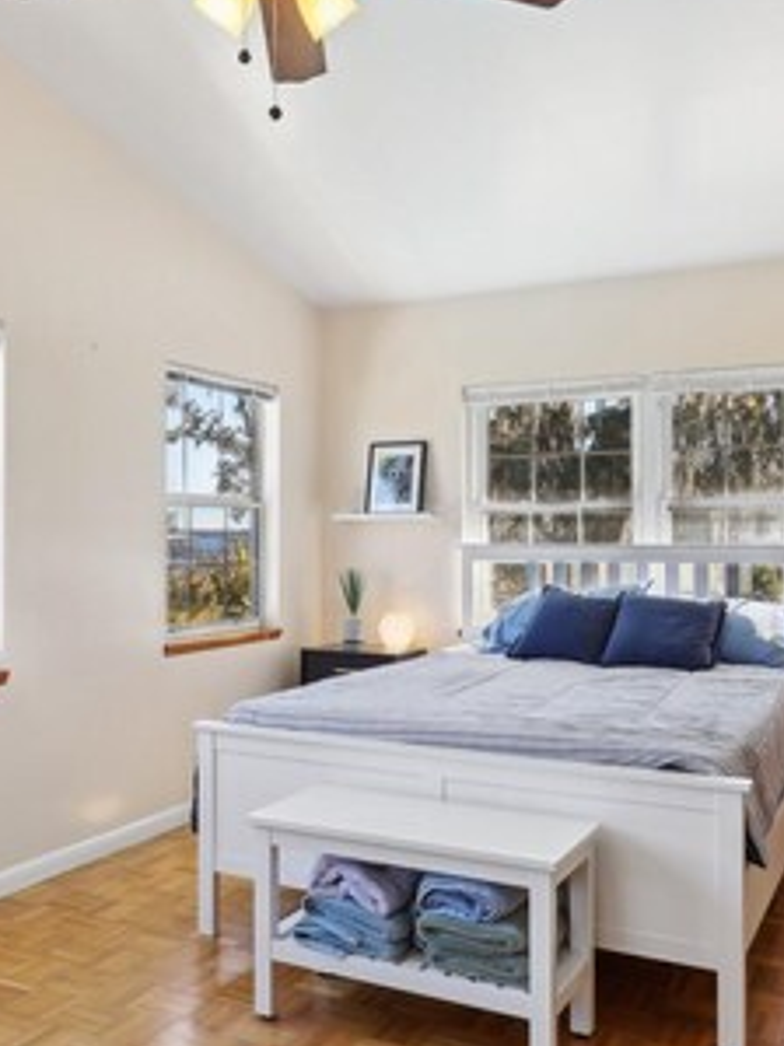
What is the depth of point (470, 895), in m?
2.56
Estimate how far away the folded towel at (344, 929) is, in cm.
268.4
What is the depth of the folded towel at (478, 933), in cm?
252.4
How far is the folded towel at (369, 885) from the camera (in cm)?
271.1
